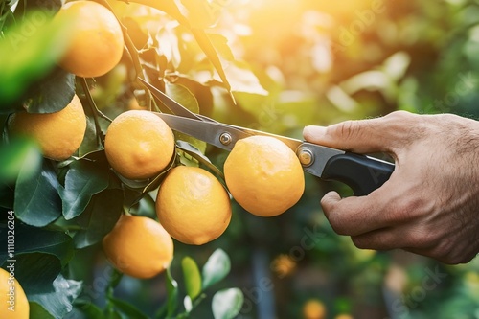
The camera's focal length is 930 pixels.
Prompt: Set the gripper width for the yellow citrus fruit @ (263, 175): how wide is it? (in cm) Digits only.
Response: 5.6

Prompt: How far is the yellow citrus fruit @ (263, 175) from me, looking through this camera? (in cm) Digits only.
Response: 62.0

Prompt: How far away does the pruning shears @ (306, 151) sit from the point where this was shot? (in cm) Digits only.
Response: 68.3

